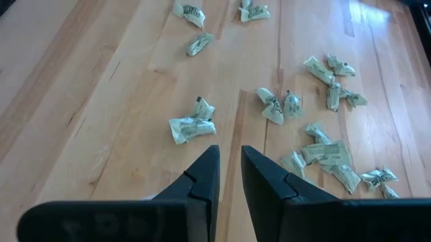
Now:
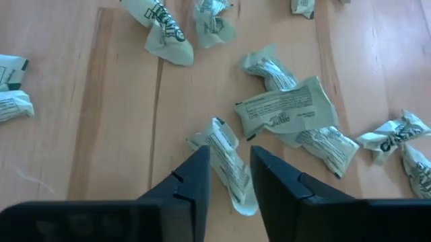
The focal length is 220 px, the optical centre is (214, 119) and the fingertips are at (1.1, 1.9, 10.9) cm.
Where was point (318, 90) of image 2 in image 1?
[343, 146]
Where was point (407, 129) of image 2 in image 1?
[385, 175]
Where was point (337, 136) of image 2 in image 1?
[350, 171]
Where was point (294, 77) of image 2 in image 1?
[330, 139]
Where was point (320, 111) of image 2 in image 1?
[343, 156]
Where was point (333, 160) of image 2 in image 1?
[348, 183]
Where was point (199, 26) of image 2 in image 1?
[286, 107]
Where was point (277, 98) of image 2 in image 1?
[322, 147]
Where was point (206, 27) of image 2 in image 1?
[290, 108]
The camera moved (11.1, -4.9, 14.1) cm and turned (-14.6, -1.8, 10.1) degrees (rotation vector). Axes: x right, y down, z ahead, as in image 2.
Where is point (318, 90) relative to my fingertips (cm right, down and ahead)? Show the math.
Match in image 1: (343, 146)
Lens distortion: small
Without the rotation = (343, 146) rotated by (14.6, 1.8, -10.1) degrees = (352, 65)
Shift in x = 352 - 318 = 34 px
Pixels from centre = 352 - 214 = 138 px
Depth = (focal length * move right - pixels from centre * move ahead) / shift = (220 * 11.1 - 138 * 14.1) / 34 = (2442 - 1945.8) / 34 = 496.2 / 34 = 14.6 cm
Right of the camera = (x - centre x) * depth / focal length = (318 - 214) * 14.6 / 220 = 6.9 cm
Down from the camera = (y - centre y) * depth / focal length = (90 - 119) * 14.6 / 220 = -1.9 cm
Offset = (right, down, depth) - fingertips = (6.9, -1.9, 14.6) - (1.1, 1.9, 10.9) = (5.8, -3.8, 3.7) cm
Between the fingers? no
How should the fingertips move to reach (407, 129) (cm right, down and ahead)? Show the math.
Match in image 1: (385, 175)
Lens distortion: small
Without the rotation = (385, 175) rotated by (14.6, 1.8, -10.1) degrees = (396, 87)
Shift in y = 87 - 129 = -42 px
Pixels from centre = 87 - 119 = -32 px
Depth = (focal length * move down - pixels from centre * move ahead) / shift = (220 * (-4.9) - (-32) * 14.1) / (-42) = (-1078 - (-451.2)) / (-42) = -626.8 / (-42) = 14.9 cm
Right of the camera ≈ 13.3 cm
Down from the camera ≈ 0.7 cm
Offset = (right, down, depth) - fingertips = (13.3, 0.7, 14.9) - (1.1, 1.9, 10.9) = (12.2, -1.2, 4.0) cm
Between the fingers? no
